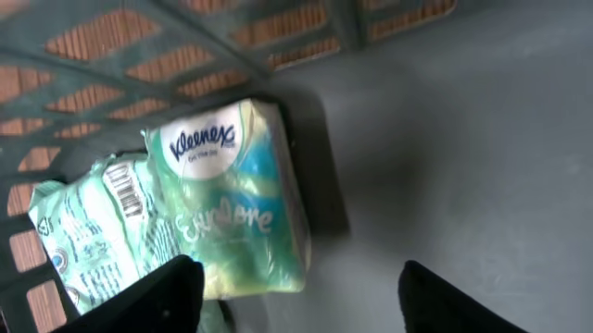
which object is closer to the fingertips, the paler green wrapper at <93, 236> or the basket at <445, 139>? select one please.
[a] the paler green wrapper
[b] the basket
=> b
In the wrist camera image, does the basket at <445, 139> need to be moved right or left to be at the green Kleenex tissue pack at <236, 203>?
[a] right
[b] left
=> b
